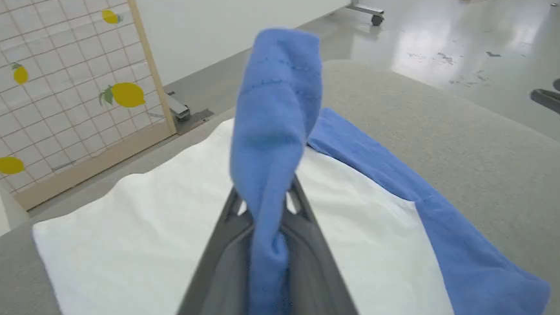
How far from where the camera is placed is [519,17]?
1696mm

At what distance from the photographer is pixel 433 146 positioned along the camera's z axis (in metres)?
0.465

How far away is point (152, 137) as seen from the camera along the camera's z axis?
38.72 inches

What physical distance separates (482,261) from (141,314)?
1.091ft

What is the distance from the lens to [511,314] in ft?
0.953

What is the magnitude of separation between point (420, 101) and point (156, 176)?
0.450 m

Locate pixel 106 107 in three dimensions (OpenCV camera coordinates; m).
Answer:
(-0.476, -0.139, 0.823)

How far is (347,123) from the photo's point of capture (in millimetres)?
486

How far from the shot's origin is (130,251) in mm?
328

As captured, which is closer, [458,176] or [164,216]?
[164,216]

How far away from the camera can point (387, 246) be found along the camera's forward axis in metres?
0.336

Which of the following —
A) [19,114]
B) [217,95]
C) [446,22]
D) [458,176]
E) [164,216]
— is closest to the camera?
[164,216]

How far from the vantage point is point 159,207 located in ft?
1.213

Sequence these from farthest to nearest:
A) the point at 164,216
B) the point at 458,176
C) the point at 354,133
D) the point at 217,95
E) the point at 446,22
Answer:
the point at 446,22, the point at 217,95, the point at 354,133, the point at 458,176, the point at 164,216

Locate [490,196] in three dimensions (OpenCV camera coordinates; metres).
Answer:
(0.254, 0.048, 0.397)

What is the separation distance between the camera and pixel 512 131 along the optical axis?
50.5cm

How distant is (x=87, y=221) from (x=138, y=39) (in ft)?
1.974

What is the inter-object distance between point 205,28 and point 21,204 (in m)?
0.794

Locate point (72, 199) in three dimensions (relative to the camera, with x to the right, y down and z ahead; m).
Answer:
(-0.274, 0.056, 0.394)

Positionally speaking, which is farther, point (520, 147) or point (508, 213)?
point (520, 147)

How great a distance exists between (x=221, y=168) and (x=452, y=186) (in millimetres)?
291

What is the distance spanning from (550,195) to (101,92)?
92.2 centimetres

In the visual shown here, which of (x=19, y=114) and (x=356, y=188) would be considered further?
(x=19, y=114)
